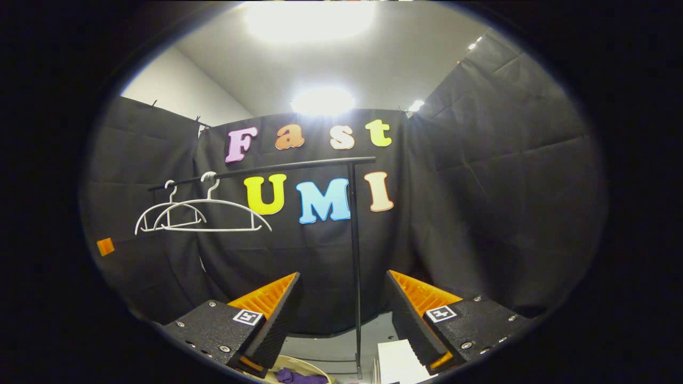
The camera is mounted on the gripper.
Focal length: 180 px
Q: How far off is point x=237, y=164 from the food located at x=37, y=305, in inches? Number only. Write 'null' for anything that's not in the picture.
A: null
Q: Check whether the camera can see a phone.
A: no
Q: What's the depth to point x=347, y=306, in inches? Number only.
A: 37.7
